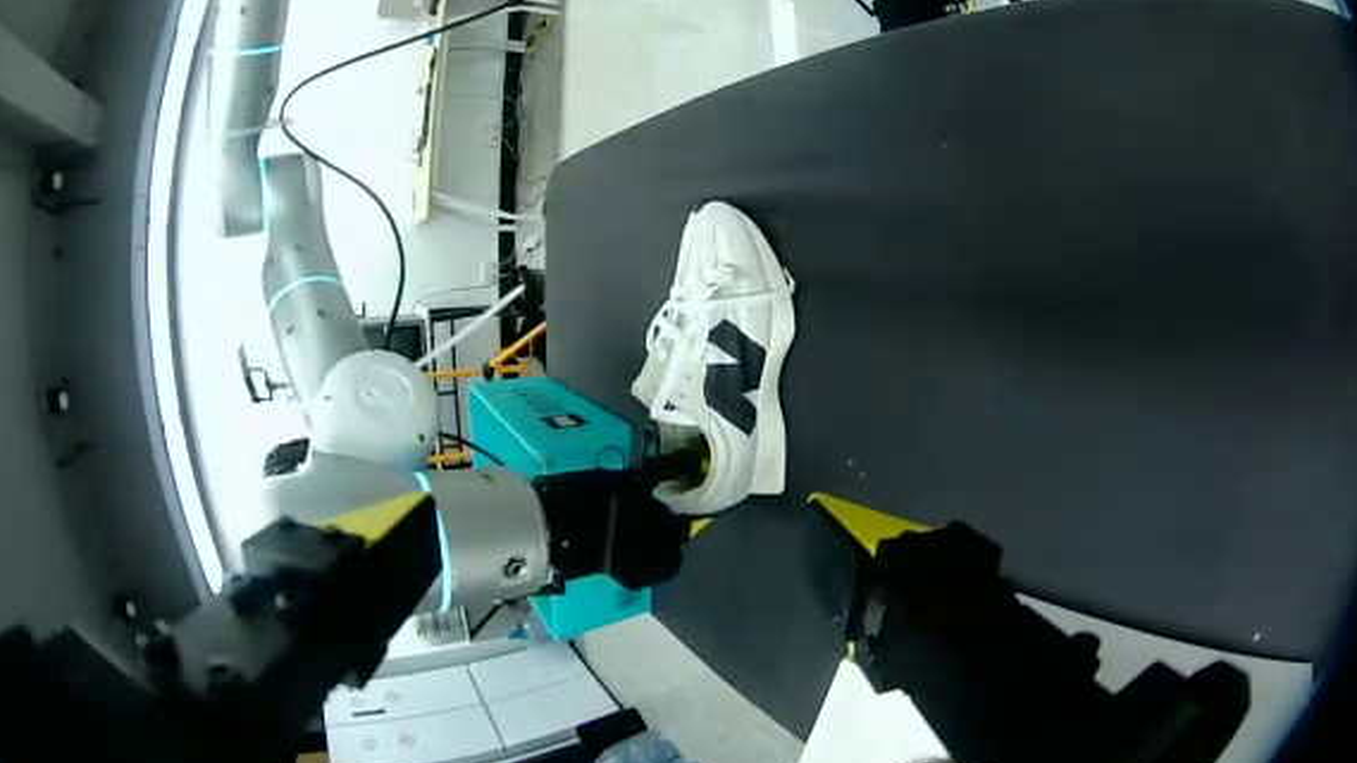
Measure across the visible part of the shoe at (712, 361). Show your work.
True size ≈ 28.5 cm
Endpoints: (701, 517), (724, 200)
Apparent size = √((724 - 701)² + (517 - 200)²) = 318 px
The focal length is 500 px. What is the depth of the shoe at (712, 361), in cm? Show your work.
Depth = focal length · true size / apparent size = 500 · 28.5 / 318 = 44.8 cm
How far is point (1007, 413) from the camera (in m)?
0.253
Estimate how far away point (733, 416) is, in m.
0.414
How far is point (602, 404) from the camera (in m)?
0.767
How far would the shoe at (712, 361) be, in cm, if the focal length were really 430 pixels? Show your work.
Depth = focal length · true size / apparent size = 430 · 28.5 / 318 = 38.5 cm
